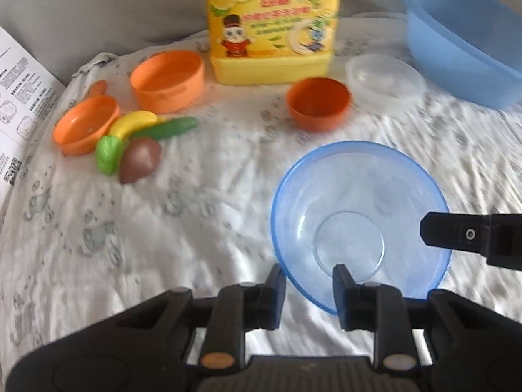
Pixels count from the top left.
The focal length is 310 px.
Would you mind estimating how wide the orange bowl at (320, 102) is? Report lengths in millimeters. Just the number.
65

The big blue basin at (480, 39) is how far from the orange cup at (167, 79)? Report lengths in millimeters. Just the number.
525

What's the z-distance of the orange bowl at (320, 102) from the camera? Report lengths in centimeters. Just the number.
32.2

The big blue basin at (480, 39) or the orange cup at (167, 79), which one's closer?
orange cup

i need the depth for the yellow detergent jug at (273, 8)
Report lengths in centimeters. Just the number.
28.1

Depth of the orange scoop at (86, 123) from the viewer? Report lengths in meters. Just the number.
0.304

